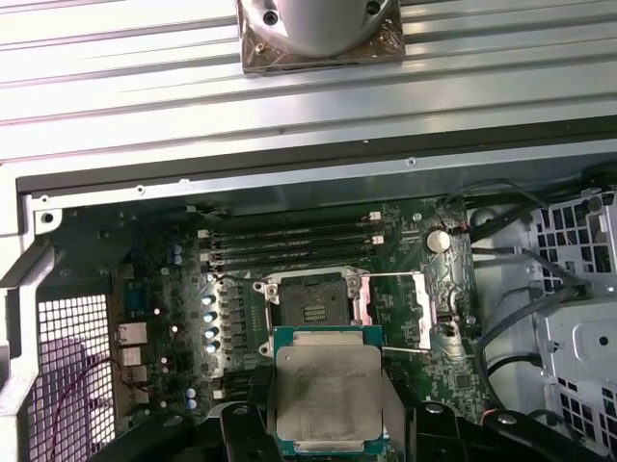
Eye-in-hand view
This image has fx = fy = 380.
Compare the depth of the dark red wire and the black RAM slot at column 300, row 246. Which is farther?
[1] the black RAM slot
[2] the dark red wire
[1]
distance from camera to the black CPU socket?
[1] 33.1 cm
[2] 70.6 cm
[1]
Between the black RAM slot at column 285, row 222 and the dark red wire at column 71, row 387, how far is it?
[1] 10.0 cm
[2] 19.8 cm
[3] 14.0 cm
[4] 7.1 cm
[2]
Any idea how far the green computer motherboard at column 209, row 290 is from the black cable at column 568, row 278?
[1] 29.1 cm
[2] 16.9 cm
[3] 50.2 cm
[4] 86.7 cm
[1]
